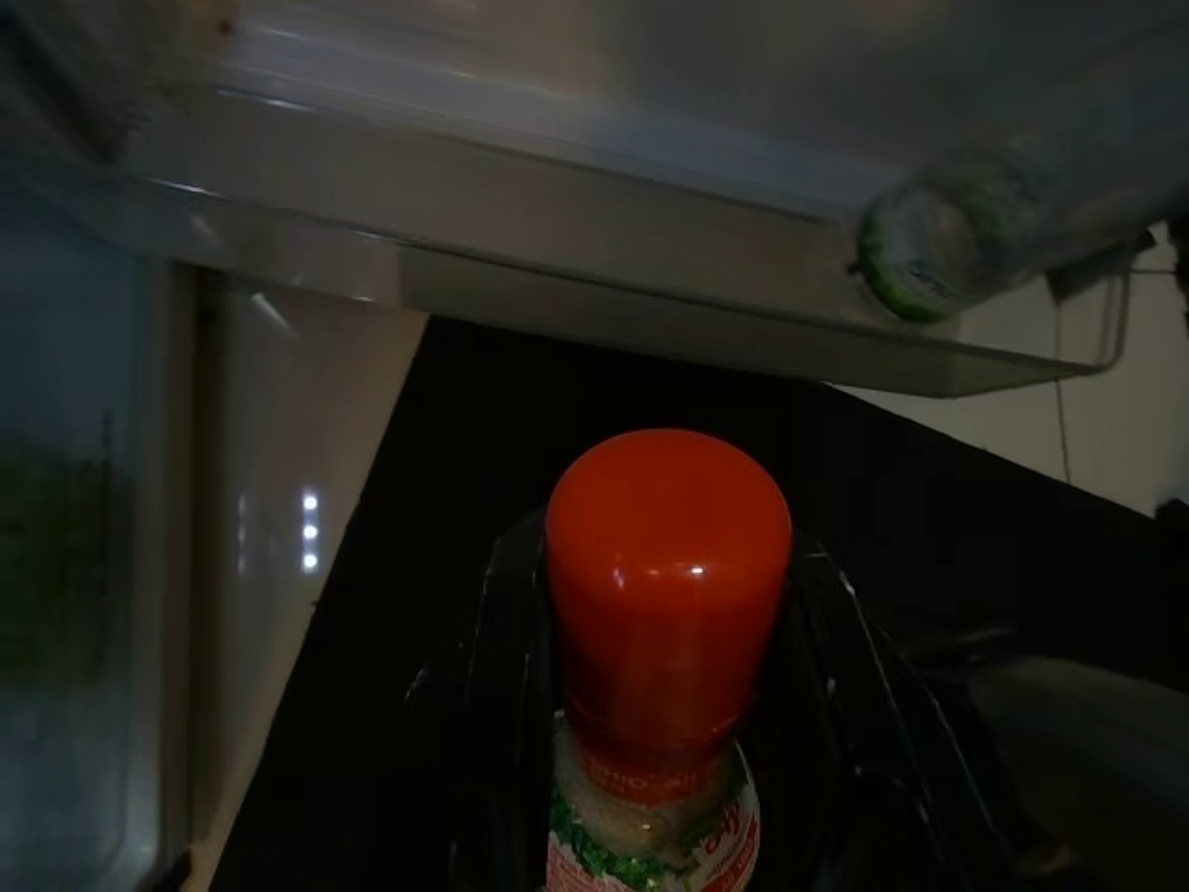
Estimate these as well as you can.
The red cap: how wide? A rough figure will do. My estimate is 21 mm.
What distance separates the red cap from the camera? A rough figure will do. That's 70 mm.
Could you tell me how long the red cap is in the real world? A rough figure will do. It's 44 mm long.
